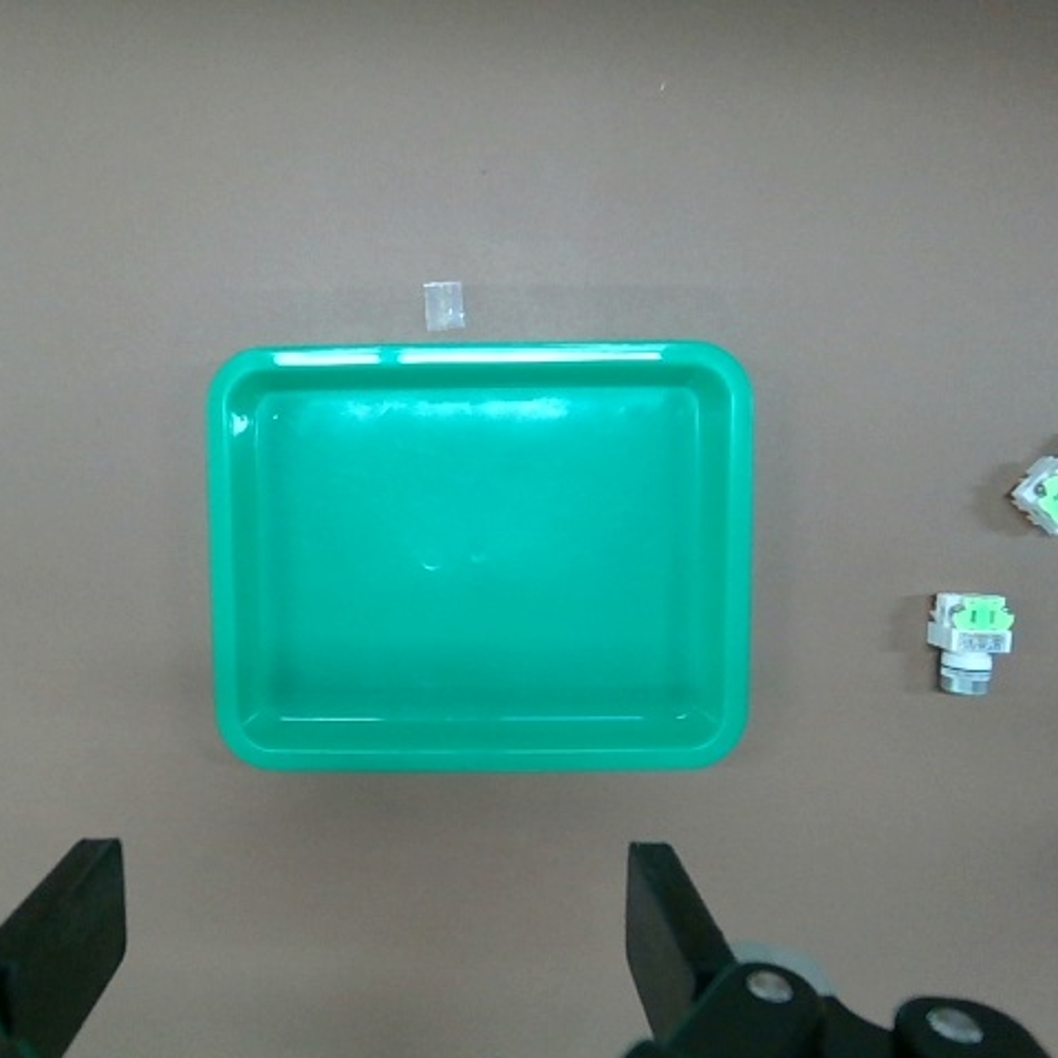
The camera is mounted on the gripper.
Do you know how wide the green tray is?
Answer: 13.1 inches
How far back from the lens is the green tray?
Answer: 22.1 inches
